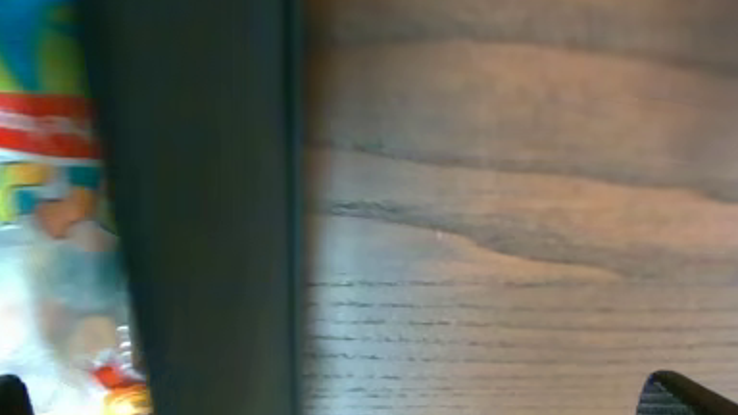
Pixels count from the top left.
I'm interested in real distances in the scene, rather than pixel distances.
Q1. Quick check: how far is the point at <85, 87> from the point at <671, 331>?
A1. 13.4 cm

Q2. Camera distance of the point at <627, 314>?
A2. 14.5 cm

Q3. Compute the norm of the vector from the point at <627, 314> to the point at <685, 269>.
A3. 1.6 cm

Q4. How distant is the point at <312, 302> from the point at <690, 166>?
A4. 8.2 cm

